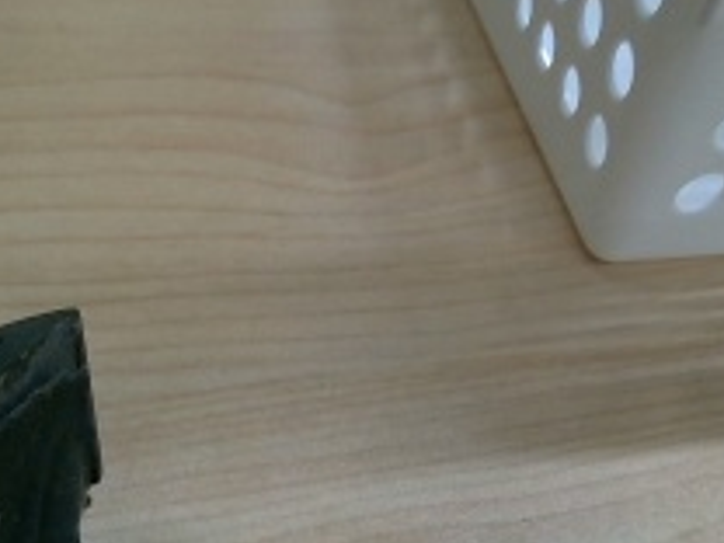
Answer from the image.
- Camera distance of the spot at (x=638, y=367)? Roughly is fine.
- 5in
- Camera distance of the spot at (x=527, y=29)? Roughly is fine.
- 7in
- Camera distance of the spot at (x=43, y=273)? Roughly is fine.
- 5in
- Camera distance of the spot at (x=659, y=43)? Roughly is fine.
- 5in
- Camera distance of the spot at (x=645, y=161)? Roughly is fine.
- 5in
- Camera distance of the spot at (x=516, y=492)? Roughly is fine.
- 5in
